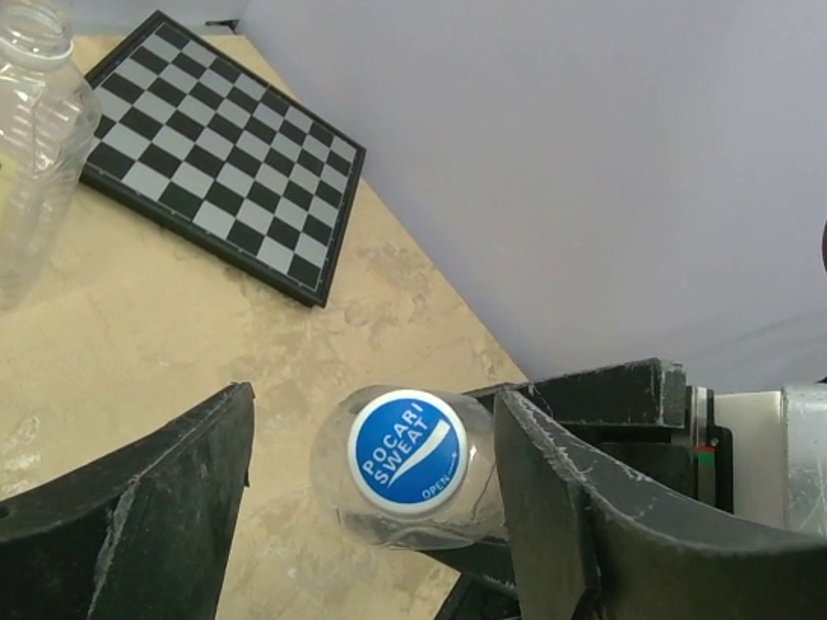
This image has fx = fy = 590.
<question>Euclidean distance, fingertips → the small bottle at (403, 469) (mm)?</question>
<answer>Approx. 27 mm.</answer>
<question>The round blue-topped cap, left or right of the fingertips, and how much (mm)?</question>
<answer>Right by 9 mm.</answer>
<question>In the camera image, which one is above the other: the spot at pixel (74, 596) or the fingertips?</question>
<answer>The fingertips.</answer>
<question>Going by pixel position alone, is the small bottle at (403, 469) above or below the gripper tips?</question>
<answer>Below.</answer>
